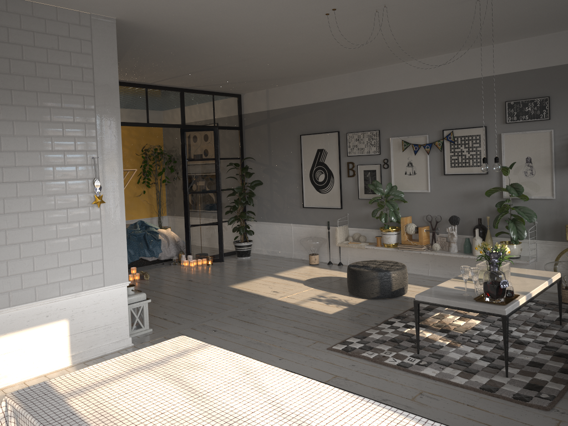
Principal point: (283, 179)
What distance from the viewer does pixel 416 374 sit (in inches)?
144

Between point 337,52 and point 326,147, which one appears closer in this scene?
point 337,52

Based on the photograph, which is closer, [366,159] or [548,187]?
[548,187]

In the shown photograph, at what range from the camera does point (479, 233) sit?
6133mm

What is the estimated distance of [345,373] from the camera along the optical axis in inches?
147

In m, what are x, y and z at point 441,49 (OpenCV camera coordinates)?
(2.01, -1.65, 6.24)

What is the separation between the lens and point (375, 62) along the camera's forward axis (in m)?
6.90

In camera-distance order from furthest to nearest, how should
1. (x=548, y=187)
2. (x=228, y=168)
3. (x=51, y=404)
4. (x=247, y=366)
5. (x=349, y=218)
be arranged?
(x=228, y=168) → (x=349, y=218) → (x=548, y=187) → (x=247, y=366) → (x=51, y=404)

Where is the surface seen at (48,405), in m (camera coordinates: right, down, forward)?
(-0.83, 0.80, 1.73)

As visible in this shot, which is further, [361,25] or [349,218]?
[349,218]

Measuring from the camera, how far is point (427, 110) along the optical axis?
6731 millimetres

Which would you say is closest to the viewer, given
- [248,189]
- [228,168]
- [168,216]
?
[248,189]

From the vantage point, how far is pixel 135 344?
456cm

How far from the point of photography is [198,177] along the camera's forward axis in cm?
835

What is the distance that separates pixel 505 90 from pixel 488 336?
10.3 feet

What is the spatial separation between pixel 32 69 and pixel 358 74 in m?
4.80

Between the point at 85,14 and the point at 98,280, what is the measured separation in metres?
2.31

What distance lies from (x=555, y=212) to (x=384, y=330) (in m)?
2.70

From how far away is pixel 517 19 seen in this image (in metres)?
5.00

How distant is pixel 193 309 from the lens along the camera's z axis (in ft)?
18.5

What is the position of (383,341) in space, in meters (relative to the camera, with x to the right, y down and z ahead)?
(0.87, 1.42, 4.30)

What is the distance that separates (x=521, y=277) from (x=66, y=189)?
4.04 m

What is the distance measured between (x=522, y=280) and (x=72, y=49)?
436 cm
